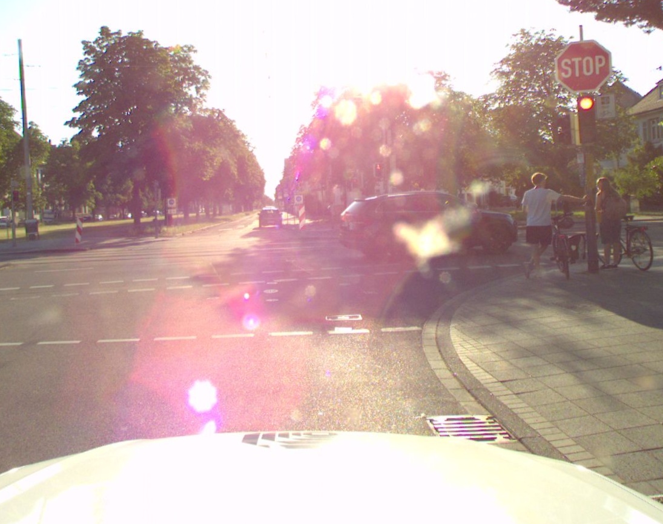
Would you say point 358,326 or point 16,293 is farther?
point 16,293

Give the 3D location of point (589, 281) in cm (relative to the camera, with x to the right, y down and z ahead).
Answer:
(402, 28, 973)

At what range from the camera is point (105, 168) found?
3782cm

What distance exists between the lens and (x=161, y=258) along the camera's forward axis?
56.5 feet

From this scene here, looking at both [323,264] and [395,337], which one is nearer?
[395,337]

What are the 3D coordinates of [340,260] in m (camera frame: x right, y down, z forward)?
(0.16, -0.05, 15.00)

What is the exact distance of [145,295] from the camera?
1042 centimetres

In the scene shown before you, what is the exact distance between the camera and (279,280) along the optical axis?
1182 cm

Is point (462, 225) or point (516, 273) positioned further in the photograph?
point (462, 225)

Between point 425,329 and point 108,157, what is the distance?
33.1 meters

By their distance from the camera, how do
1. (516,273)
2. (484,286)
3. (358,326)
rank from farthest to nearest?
1. (516,273)
2. (484,286)
3. (358,326)

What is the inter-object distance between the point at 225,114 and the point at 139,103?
13694mm

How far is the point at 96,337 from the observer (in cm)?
706

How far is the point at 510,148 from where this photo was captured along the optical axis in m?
37.1

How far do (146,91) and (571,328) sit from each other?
114ft

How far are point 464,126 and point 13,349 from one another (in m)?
30.4

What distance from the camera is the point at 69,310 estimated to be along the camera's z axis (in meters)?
9.07

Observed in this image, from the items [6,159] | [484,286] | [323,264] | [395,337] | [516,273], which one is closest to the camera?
[395,337]

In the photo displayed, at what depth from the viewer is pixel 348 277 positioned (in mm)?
12004

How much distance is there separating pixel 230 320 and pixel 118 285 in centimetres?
471

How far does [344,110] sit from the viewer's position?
37.8 metres

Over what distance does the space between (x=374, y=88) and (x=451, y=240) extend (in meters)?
23.6

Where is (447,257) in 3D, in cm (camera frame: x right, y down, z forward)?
(283, -17, 1509)
